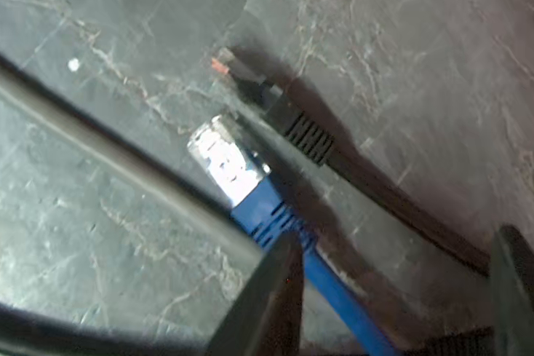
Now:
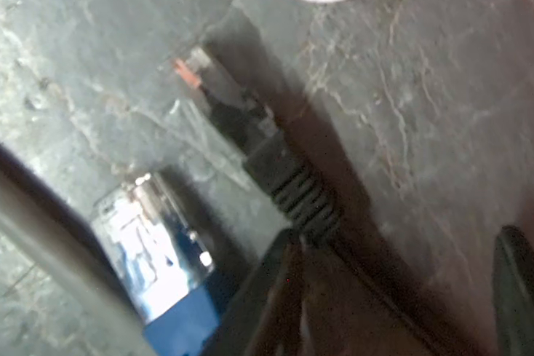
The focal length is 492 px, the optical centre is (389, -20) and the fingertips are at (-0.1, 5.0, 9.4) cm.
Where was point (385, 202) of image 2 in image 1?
[365, 125]
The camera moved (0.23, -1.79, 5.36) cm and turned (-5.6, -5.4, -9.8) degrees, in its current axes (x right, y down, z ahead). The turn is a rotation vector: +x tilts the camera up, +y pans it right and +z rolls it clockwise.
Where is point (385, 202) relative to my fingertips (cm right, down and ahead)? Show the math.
In image 1: (365, 125)
Lens distortion: small
Corrected for the turn = (365, 125) rotated by (5.6, 5.4, 9.8) degrees = (392, 72)
Parallax in y = 72 - 202 = -130 px
Pixels from centre = 72 - (-20) = 92 px
Depth = (focal length * move down - pixels from centre * move ahead) / parallax = (492 * (-1.79) - 92 * 5.36) / (-130) = (-880.68 - 493.12) / (-130) = -1373.8 / (-130) = 10.6 cm
Right of the camera: about -0.1 cm
Down from the camera: about 4.4 cm
From the fingertips = (right, down, depth) - fingertips = (-0.1, 4.4, 10.6) - (-0.1, 5.0, 9.4) = (0.0, -0.6, 1.2) cm
If I closed now, would that point be between the fingertips? maybe
